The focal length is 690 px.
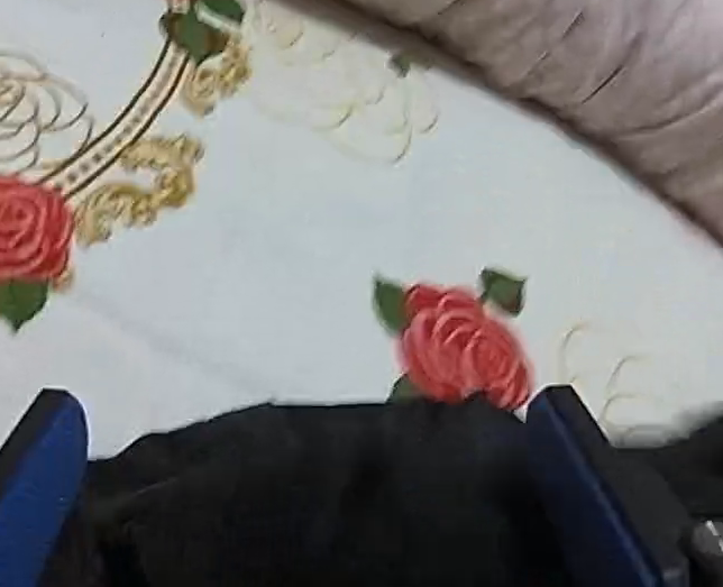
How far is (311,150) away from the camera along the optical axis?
412 millimetres

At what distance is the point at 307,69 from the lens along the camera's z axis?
461 mm

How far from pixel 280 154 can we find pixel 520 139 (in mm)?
244

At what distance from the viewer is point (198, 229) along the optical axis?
337 millimetres

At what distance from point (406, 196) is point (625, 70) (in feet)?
0.884

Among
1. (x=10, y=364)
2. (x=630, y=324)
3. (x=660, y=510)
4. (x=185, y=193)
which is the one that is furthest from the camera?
(x=630, y=324)

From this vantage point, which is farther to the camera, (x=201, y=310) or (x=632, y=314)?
(x=632, y=314)

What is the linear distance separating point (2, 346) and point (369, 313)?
0.185 meters

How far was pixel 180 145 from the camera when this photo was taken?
0.361 metres

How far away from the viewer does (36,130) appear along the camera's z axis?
319 millimetres

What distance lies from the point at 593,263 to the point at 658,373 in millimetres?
96

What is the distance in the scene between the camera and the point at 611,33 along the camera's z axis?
535mm

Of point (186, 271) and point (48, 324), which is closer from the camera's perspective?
point (48, 324)

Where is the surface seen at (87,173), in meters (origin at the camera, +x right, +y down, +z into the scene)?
(-0.136, -0.058, 0.321)

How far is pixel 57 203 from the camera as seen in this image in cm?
30.3

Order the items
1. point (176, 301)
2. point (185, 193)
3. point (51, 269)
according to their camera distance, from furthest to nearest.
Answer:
point (185, 193) → point (176, 301) → point (51, 269)

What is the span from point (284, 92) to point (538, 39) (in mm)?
243

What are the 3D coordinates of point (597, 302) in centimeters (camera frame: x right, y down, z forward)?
(16.7, 0.9, 47.0)

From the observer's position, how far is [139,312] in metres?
0.296

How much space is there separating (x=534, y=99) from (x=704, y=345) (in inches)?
10.42

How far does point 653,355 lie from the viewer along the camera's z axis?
47.0cm

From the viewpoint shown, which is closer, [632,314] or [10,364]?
[10,364]

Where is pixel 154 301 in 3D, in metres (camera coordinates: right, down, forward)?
(-0.093, 0.005, 0.303)
